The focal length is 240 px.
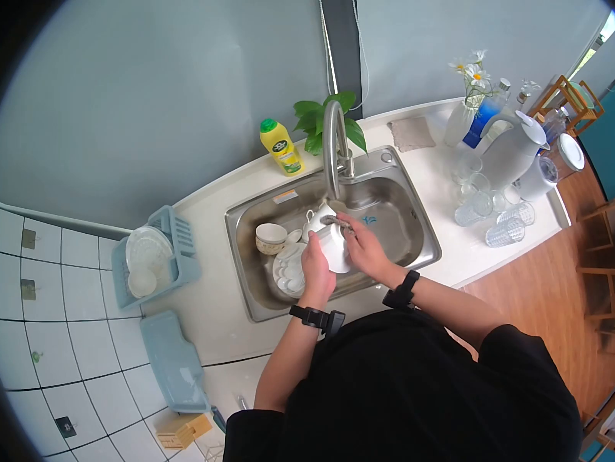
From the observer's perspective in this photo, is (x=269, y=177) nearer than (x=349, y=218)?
No

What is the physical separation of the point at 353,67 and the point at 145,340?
119.0cm

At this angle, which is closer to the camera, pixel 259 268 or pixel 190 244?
pixel 190 244

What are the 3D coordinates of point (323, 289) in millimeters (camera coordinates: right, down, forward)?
(31, 116, 458)

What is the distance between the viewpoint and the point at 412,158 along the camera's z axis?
0.668 meters

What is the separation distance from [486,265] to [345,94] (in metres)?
0.643

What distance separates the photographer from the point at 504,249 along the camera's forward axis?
0.539m

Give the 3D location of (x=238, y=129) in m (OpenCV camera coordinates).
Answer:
(-0.259, -0.368, 0.782)

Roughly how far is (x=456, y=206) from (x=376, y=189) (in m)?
0.288

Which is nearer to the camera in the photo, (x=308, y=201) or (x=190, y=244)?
(x=190, y=244)

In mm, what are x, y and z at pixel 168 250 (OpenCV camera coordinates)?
(-489, 59, 720)

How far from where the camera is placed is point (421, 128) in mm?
675

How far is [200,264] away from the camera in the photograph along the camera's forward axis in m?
0.772

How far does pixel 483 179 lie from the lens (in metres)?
0.520

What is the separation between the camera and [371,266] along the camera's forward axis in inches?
17.21

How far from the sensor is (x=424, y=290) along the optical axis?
1.257 feet

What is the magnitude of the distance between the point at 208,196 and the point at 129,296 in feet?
1.718

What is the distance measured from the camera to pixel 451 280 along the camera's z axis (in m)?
0.559

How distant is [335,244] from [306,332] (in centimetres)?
18.6

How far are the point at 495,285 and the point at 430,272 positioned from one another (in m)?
1.048

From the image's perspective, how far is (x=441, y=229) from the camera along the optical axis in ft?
2.019
